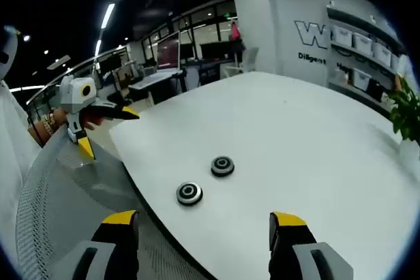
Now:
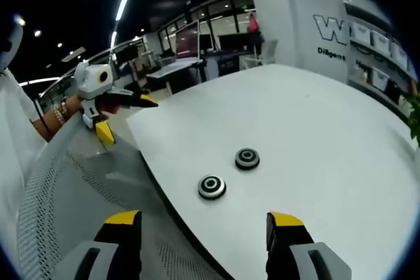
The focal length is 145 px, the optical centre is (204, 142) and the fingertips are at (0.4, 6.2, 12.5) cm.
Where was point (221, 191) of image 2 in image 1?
[198, 197]
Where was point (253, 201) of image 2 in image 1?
[231, 206]
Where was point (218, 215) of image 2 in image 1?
[197, 219]
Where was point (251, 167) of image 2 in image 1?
[226, 174]
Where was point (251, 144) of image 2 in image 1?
[227, 152]
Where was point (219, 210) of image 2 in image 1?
[197, 215]
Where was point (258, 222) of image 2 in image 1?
[237, 225]
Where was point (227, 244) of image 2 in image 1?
[207, 247]
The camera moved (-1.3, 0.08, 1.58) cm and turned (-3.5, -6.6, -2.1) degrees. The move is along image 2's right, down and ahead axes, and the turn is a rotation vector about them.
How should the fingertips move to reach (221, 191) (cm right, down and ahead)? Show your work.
In image 1: (198, 197)
Lens distortion: small
Corrected for the turn = (198, 197) rotated by (3.5, 6.6, 2.1) degrees = (213, 187)
Disparity in x = 213 - 221 = -8 px, too small to triangulate
Estimated depth ≈ 20.7 cm
Right of the camera ≈ 2.6 cm
Down from the camera ≈ 7.5 cm
Offset = (right, down, depth) - fingertips = (2.6, 7.5, 20.7) - (0.4, 6.2, 12.5) = (2.2, 1.3, 8.2) cm
Between the fingers? no
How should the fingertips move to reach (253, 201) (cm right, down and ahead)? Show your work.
In image 1: (231, 206)
Lens distortion: small
Corrected for the turn = (231, 206) rotated by (3.5, 6.6, 2.1) degrees = (246, 198)
Disparity in x = 246 - 253 = -7 px, too small to triangulate
Estimated depth ≈ 19.7 cm
Right of the camera ≈ 7.5 cm
Down from the camera ≈ 9.1 cm
Offset = (right, down, depth) - fingertips = (7.5, 9.1, 19.7) - (0.4, 6.2, 12.5) = (7.1, 2.9, 7.2) cm
Between the fingers? no
